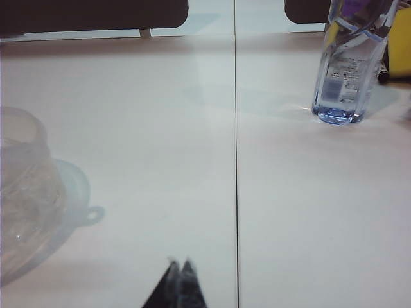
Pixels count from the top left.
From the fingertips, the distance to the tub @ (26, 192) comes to 183mm.
